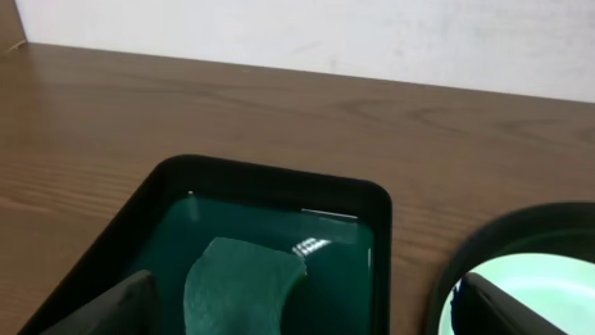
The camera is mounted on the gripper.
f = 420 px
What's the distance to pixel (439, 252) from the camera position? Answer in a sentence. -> It's roughly 33.1 cm from the lens.
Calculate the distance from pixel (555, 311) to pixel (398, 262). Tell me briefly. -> Close to 10.8 cm.
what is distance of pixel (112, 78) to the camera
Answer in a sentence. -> Its depth is about 56.7 cm.
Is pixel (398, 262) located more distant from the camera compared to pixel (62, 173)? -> no
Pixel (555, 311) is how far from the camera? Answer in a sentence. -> Its depth is about 27.7 cm.
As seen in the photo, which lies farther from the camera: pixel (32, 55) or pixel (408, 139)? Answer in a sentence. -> Pixel (32, 55) is the farther one.
